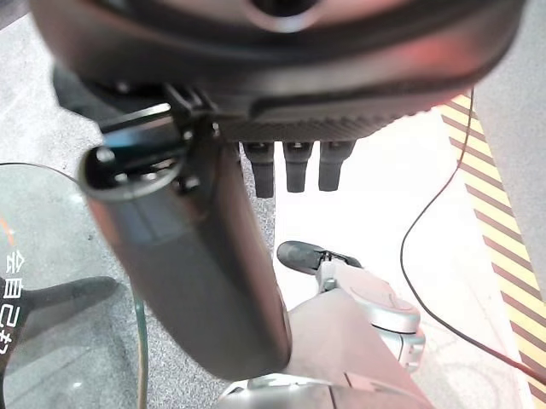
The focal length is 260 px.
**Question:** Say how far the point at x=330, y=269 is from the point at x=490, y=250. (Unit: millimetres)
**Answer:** roughly 462 millimetres

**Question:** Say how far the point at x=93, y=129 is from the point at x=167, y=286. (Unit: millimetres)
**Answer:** roughly 785 millimetres

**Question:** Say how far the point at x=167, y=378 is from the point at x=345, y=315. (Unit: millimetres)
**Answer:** roughly 553 millimetres

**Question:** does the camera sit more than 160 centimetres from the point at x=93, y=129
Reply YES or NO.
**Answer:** NO

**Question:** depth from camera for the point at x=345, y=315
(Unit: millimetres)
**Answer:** 173 millimetres or so.

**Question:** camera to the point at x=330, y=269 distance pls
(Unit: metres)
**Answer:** About 0.323 metres.

